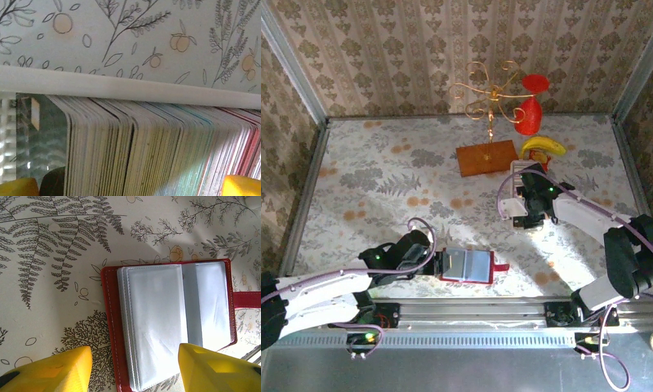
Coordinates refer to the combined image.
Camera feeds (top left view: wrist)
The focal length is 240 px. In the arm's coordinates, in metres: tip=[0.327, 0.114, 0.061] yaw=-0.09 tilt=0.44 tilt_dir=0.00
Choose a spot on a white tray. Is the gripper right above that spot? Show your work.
White tray: pixel (115, 90)
Where the gripper would land: (131, 187)
Offset right in the picture: about -0.002 m
Offset up in the picture: about 0.039 m
Picture right, in the arm's axes = (cos(yaw), sin(yaw)) = (cos(-0.09), sin(-0.09)) = (0.996, -0.090)
Picture up, in the arm's axes = (-sin(yaw), cos(yaw)) = (0.090, 0.996)
Move = offset right * picture right + offset up * picture up = -0.002 * (0.996, -0.090) + 0.039 * (0.090, 0.996) = (0.002, 0.039) m
New position = tip + move = (0.327, 0.114) + (0.002, 0.039) = (0.329, 0.153) m
Distance to move = sqrt(0.002^2 + 0.039^2) = 0.039 m
Lined up (within 0.02 m)? 0.039 >= 0.02, so no
